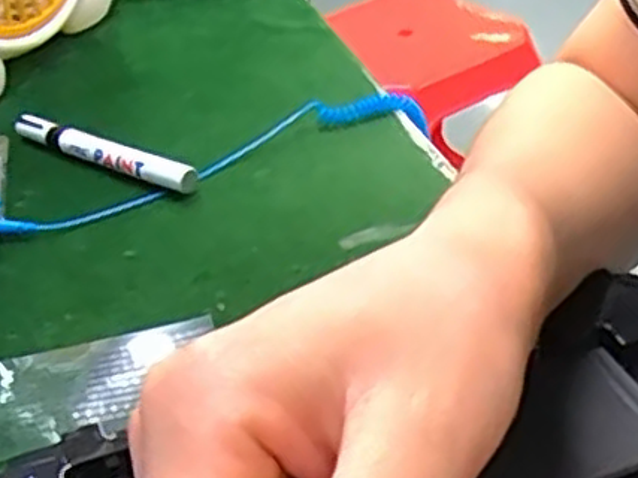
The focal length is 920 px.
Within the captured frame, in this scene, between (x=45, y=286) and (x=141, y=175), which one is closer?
(x=45, y=286)

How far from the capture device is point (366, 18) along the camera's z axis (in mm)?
1330

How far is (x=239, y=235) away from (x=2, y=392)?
143 millimetres

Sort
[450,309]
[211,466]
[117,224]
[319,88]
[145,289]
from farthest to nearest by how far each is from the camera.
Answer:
[319,88] > [117,224] > [145,289] > [450,309] > [211,466]

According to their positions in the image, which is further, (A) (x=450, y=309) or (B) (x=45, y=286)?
(B) (x=45, y=286)

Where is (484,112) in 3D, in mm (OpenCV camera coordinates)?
(225, -172, 1274)

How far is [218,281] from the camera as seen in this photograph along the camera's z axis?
43.6 cm

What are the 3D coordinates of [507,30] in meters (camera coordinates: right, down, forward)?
(0.262, -0.292, 1.315)

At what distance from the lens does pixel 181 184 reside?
0.494 meters

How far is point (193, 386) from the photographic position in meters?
0.164

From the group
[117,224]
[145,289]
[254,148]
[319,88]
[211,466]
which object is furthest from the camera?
[319,88]

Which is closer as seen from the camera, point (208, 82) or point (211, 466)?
point (211, 466)

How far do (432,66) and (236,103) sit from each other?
0.743 meters

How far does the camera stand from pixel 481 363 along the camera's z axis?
17.9 cm

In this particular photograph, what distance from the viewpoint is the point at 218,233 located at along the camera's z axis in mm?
468

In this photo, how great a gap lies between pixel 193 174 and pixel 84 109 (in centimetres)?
12.2

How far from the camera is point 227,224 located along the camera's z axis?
0.473 m

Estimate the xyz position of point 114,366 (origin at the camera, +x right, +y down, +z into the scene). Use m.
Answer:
(-0.090, 0.056, 0.398)

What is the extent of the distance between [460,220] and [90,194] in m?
0.316

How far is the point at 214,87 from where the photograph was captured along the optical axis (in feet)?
1.964

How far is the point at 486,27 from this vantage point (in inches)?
51.75

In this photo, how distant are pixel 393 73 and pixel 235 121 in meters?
0.736

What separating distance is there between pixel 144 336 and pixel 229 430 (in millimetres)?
262
